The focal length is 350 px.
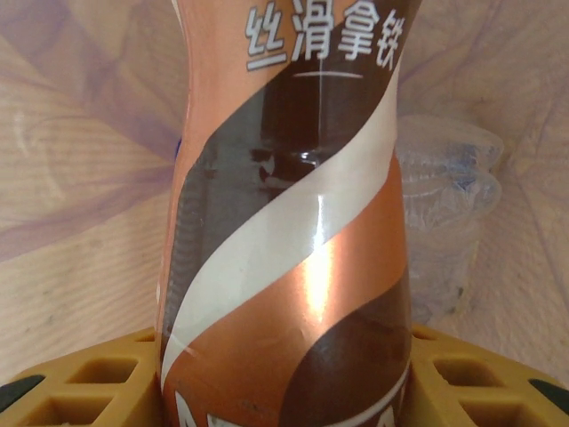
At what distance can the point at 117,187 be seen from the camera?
18.7cm

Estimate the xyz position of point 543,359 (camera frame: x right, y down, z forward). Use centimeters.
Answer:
(10.5, 6.0, 14.0)

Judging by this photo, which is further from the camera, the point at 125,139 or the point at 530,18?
the point at 125,139

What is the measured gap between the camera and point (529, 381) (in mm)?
63

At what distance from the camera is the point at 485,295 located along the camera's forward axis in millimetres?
207

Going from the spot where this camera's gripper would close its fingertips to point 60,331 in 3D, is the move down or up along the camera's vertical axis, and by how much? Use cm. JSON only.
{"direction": "down", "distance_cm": 2.4}

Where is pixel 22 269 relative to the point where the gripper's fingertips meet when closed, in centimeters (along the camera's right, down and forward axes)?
(-11.0, -1.0, 5.2)

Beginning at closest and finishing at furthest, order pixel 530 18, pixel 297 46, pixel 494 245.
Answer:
1. pixel 297 46
2. pixel 530 18
3. pixel 494 245

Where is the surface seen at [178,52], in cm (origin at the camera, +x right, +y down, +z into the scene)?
(-5.1, -7.7, 16.9)

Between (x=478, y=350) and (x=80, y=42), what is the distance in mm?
161

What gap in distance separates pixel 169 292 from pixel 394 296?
41mm

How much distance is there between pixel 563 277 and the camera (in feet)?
0.444

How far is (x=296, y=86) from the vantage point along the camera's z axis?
0.186 ft

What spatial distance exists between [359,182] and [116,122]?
14.9 cm

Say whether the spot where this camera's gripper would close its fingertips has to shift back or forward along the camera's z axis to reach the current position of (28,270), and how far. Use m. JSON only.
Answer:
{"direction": "forward", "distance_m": 0.055}

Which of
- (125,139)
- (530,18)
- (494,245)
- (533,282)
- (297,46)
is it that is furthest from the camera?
(494,245)

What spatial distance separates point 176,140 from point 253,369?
0.616ft

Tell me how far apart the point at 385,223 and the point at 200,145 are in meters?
0.035

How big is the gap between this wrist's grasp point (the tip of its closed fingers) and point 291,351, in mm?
42

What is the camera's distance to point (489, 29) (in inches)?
5.41

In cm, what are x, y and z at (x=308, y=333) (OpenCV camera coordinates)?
(0.4, 1.9, 5.4)

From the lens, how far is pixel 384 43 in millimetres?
58

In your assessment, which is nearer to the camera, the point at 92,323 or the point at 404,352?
the point at 404,352

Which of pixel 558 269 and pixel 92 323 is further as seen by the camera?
pixel 92 323

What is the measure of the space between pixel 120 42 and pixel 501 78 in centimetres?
17.4

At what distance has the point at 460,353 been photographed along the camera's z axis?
7.2 centimetres

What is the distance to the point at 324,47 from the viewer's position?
56mm
